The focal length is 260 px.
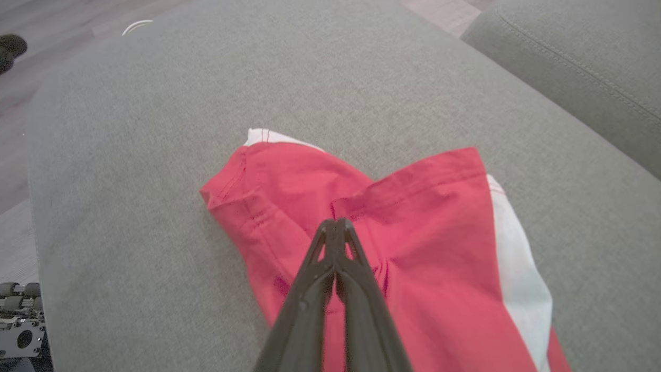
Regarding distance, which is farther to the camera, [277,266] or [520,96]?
[520,96]

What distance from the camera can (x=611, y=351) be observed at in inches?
5.03

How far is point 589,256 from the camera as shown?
157 millimetres

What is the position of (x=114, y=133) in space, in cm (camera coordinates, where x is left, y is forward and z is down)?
(20.5, 24.8, -4.9)

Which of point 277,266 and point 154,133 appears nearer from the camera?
point 277,266

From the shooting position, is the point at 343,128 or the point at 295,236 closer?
the point at 295,236

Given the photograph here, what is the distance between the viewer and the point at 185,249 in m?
0.18

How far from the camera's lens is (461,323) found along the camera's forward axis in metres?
0.12

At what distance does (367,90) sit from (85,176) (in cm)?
26.5

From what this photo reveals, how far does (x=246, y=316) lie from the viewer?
15.3cm

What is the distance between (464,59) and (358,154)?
0.18m

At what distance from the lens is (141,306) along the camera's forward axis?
16.6 cm

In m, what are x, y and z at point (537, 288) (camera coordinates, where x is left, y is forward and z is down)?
(-0.109, 0.130, 0.054)

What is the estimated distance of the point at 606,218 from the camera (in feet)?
0.57

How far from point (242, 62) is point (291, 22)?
8.8 cm

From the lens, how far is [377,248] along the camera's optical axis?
14.5cm

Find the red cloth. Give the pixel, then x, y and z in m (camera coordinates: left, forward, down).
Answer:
[427,216], at (-0.056, 0.150, 0.018)

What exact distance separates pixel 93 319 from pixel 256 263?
13.1 cm
